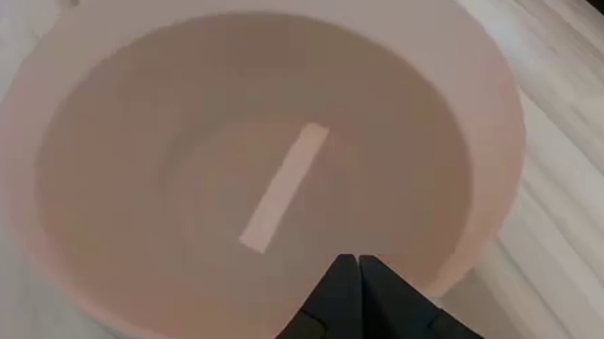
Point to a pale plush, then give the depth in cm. not found
Locate a salmon-pink bowl and estimate the distance from the camera (cm). (258, 173), 21.8 cm
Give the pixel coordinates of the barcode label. not in this picture
